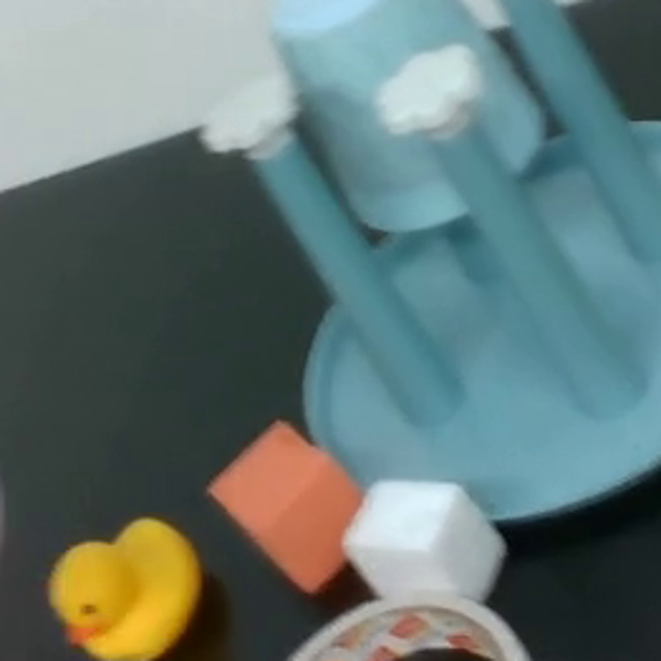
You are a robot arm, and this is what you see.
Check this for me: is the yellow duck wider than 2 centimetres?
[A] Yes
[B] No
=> A
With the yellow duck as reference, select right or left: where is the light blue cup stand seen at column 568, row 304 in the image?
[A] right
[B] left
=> A
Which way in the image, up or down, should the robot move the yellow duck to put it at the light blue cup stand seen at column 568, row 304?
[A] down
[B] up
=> B
